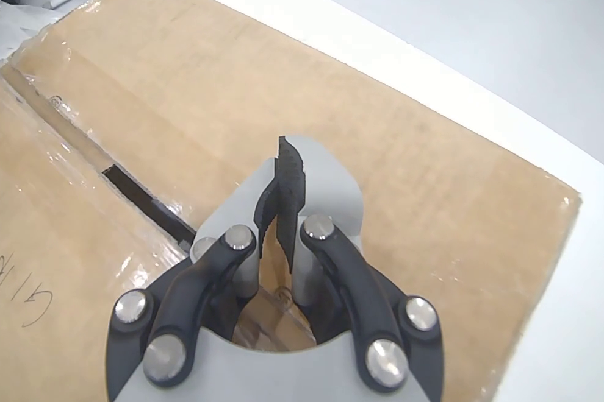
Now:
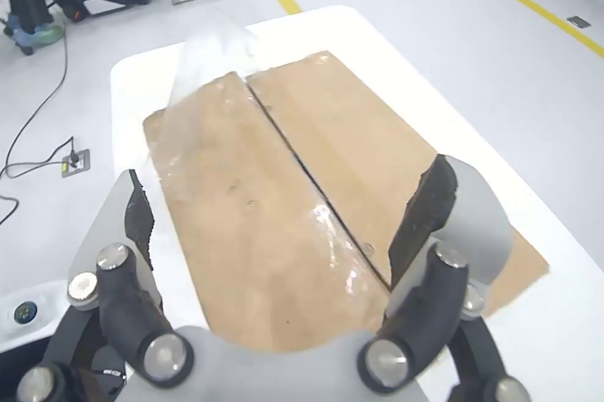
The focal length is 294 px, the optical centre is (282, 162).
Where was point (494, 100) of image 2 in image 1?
[413, 16]
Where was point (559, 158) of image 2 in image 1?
[489, 53]
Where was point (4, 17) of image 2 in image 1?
out of view
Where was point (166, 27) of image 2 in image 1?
hidden
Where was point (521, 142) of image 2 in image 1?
[450, 48]
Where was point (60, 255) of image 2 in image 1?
hidden
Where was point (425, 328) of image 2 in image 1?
on the gripper
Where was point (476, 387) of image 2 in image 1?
on the gripper
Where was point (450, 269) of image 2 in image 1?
on the gripper
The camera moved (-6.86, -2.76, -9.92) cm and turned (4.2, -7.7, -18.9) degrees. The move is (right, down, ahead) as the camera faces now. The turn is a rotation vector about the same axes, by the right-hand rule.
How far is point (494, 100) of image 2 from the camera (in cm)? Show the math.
Same point in image 1: (413, 16)
Lens distortion: too large to triangulate
Estimated depth ≈ 132.3 cm
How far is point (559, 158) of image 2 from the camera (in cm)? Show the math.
Same point in image 1: (489, 53)
Lens distortion: too large to triangulate
Estimated depth ≈ 113.8 cm
